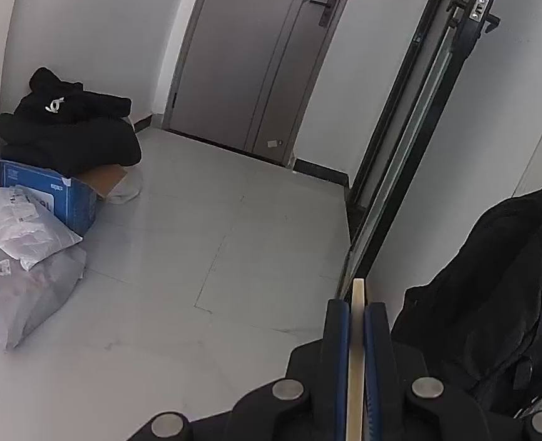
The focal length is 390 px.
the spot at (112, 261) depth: 115.8 cm
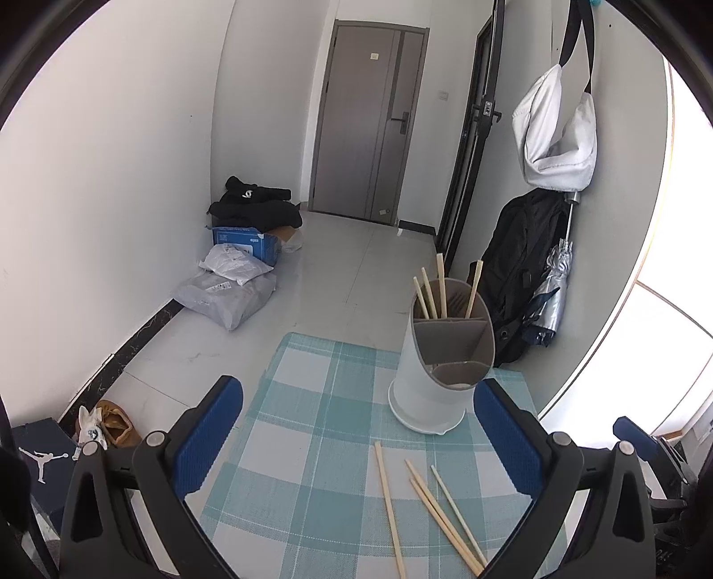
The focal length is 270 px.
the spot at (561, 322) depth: 45.7 cm
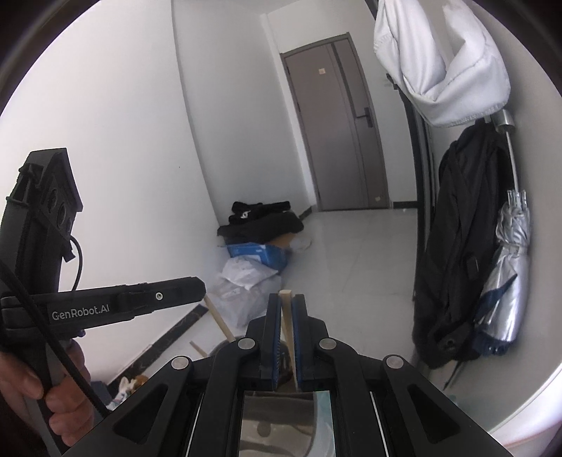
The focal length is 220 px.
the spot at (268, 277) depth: 120.5 cm
